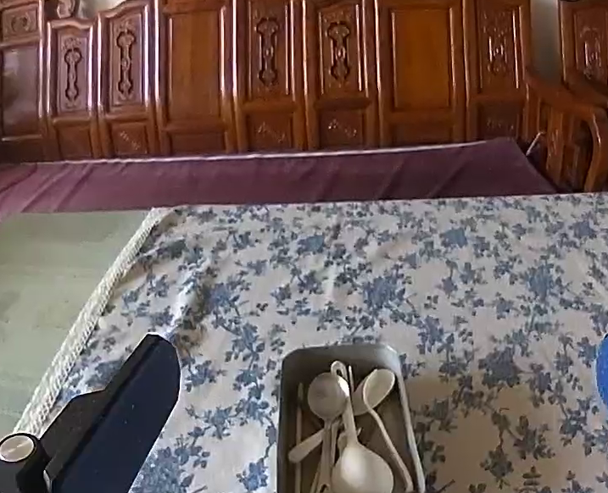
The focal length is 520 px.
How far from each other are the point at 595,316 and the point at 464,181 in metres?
0.701

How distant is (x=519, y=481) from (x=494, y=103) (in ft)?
4.240

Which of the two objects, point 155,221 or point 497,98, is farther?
point 497,98

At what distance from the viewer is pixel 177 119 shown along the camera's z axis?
5.276 ft

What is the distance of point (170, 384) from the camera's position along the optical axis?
0.117 m

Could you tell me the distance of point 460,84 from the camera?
1.462 m

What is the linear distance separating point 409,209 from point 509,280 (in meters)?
0.269

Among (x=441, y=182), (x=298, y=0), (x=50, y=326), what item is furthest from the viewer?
(x=298, y=0)

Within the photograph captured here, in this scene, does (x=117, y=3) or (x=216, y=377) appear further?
(x=117, y=3)

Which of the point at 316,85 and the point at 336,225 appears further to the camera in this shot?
the point at 316,85

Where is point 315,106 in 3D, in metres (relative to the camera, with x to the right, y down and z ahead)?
(0.031, -0.422, 1.539)

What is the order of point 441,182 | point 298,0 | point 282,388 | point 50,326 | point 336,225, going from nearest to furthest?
1. point 282,388
2. point 50,326
3. point 336,225
4. point 441,182
5. point 298,0

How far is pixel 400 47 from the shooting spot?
4.786 feet

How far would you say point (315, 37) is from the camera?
1.486 meters

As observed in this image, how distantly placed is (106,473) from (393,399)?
0.492 m

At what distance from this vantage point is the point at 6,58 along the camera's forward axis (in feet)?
5.349

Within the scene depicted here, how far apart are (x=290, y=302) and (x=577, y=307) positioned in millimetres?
393

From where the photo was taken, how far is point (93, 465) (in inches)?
3.27

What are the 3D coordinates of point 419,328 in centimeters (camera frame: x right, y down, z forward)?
(14.3, 10.5, 64.5)

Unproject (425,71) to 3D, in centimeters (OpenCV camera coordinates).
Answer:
(35.7, -52.4, 147.0)

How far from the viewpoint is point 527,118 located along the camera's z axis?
1.435 meters

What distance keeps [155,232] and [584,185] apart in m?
0.906

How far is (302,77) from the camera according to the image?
1.520m
